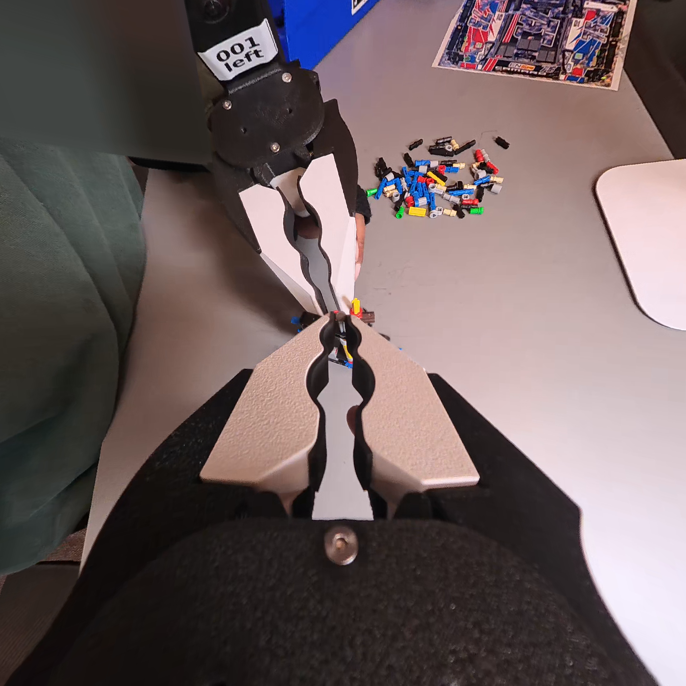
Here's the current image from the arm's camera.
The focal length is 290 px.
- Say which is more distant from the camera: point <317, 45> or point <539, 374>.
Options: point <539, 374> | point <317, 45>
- point <317, 45>
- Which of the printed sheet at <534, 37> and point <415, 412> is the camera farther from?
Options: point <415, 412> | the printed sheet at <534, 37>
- the printed sheet at <534, 37>
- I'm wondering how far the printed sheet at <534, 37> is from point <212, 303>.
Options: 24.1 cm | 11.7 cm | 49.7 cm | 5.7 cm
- 49.7 cm
